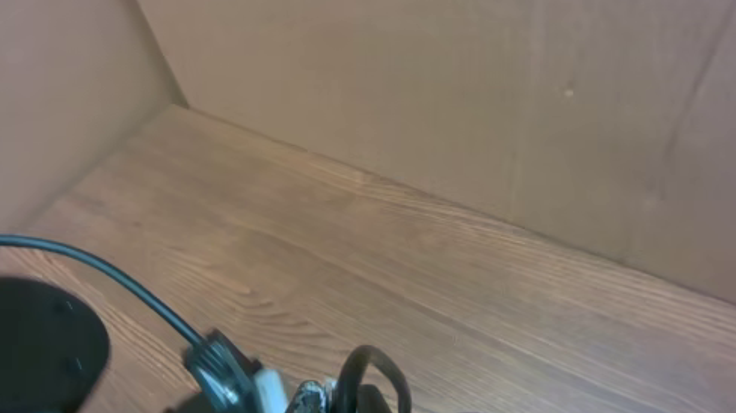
Which would the camera see as farther away: the point at [693, 110] or the point at [178, 380]?
The point at [178, 380].
Which would the camera see as farther away: the point at [275, 232] or the point at [441, 410]?
The point at [275, 232].
Which would the camera see as farther away: the point at [186, 62] or the point at [257, 291]?
The point at [186, 62].
How far is the point at [107, 121] from where the picture was taken?
92.4 cm.
Give the 3D distance separating the point at [107, 121] and the point at [178, 380].
56.8 cm.
